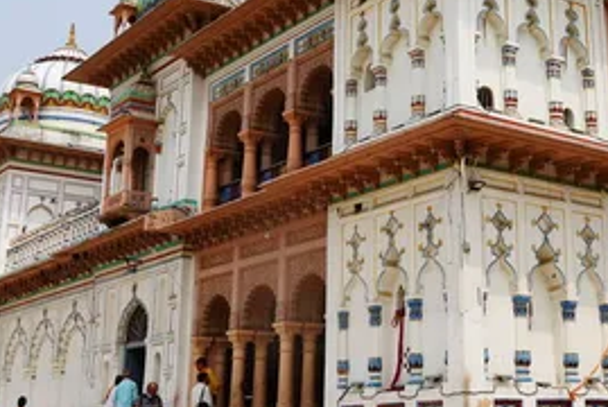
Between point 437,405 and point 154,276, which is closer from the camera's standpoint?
point 437,405

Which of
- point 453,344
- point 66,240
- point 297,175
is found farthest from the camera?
point 66,240

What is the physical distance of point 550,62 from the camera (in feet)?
44.6

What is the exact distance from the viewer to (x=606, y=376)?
42.2 ft

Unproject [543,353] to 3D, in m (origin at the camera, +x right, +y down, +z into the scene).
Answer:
(2.96, 1.86, 12.49)

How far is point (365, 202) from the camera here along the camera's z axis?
14.0 m

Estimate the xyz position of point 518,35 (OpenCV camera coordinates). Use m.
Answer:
(2.91, -2.29, 13.48)

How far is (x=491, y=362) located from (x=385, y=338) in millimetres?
1733

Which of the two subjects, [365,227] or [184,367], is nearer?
[365,227]

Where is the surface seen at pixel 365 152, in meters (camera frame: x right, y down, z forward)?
(0.79, -0.66, 13.10)

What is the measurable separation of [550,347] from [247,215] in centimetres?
601

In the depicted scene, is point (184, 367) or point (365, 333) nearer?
point (365, 333)

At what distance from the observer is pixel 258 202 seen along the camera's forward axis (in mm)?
16014

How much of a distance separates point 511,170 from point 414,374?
2796mm

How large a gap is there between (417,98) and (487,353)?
3513 millimetres

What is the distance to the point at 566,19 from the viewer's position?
1399 cm

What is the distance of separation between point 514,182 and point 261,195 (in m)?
4.49

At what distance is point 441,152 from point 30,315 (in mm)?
15977

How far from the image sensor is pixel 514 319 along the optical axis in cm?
1233

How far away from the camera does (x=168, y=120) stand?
788 inches

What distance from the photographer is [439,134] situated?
1212 cm

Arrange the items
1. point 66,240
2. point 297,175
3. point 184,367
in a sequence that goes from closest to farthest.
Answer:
point 297,175 → point 184,367 → point 66,240

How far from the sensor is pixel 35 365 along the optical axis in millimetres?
24893
